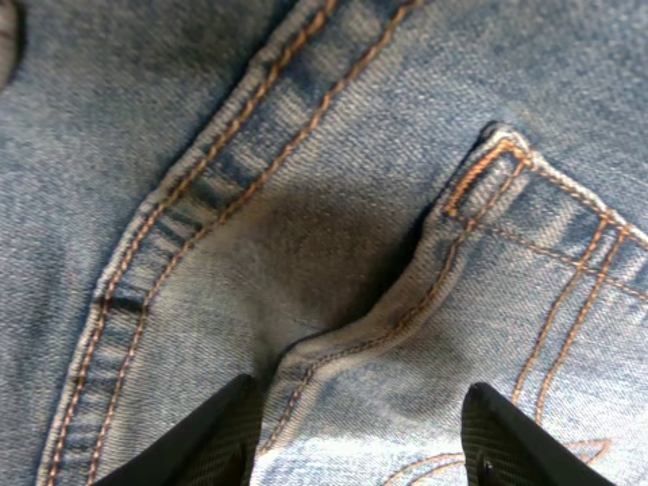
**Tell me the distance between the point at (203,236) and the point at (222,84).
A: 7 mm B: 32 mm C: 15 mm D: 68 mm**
B

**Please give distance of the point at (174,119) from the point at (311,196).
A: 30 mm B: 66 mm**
A

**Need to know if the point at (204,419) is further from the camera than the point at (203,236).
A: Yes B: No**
B

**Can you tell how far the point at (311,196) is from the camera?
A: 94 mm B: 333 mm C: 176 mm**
A

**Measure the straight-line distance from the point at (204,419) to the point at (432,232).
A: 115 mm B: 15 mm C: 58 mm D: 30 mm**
C

